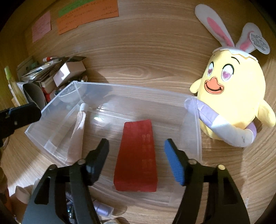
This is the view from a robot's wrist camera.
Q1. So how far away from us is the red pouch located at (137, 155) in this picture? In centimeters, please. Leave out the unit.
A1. 14.7

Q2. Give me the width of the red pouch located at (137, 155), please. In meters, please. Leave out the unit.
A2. 0.055

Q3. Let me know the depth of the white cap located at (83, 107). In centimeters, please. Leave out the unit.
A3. 22.5

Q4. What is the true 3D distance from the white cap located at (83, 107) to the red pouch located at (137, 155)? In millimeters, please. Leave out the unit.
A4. 163

